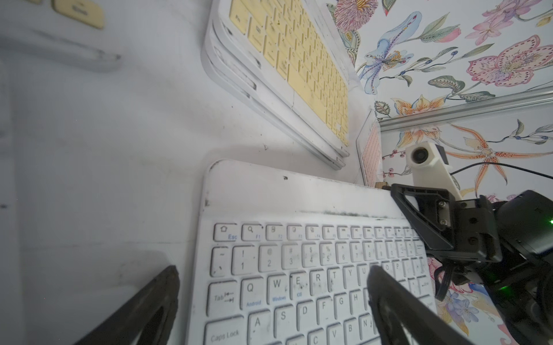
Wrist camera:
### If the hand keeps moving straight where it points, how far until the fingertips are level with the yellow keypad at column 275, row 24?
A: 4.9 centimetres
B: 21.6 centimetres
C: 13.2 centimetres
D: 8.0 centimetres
C

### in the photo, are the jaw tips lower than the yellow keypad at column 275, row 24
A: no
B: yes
B

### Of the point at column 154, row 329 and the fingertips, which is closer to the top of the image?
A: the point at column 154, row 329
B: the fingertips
B

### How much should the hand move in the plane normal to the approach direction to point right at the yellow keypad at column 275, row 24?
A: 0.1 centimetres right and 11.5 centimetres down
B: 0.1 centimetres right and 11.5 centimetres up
B

